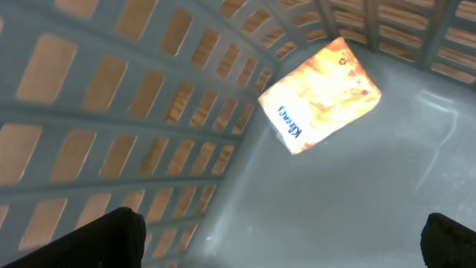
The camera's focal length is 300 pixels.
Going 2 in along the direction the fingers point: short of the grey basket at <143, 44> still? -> Yes
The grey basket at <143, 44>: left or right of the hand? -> Left
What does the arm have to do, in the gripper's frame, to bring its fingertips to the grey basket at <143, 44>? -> 2.5 in to the left / 1.8 in up / 2.6 in forward
